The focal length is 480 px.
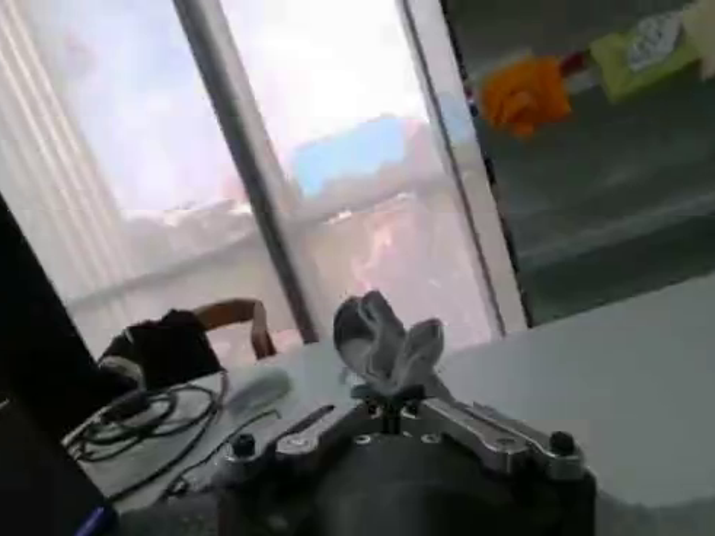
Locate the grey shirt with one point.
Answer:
[386,343]

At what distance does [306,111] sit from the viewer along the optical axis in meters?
1.708

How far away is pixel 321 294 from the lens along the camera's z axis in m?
1.858

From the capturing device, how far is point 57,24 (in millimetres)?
1740

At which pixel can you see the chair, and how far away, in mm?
(233, 319), 1730 mm

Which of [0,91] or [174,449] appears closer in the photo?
[174,449]

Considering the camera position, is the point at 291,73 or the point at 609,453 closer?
the point at 609,453

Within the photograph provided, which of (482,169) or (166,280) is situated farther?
(166,280)

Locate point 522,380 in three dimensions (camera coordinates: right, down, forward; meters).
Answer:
(0.183, 0.126, 0.531)

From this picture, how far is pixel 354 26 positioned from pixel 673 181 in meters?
1.090

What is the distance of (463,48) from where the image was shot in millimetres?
1439

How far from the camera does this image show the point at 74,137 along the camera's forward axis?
183.0 cm

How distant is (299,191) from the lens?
1.777 metres

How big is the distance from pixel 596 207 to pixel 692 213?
25.0cm

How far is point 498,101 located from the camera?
1079 mm

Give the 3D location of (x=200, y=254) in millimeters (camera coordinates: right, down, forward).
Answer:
(-618, -54, 1889)

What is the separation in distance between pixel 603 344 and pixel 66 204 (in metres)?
1.998

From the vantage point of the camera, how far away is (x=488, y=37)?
4.693ft

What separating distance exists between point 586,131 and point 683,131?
28.5cm
